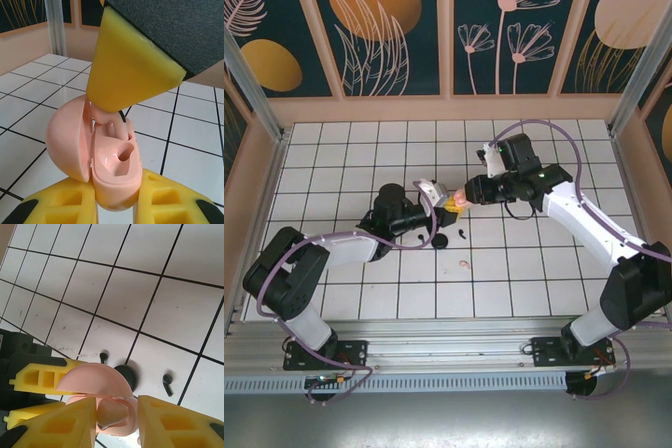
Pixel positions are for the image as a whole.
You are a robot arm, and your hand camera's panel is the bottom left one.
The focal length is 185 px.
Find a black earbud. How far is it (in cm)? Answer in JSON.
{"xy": [167, 383], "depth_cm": 26.9}
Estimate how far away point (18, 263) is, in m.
0.513
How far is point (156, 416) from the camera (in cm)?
6.8
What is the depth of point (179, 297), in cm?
28.5
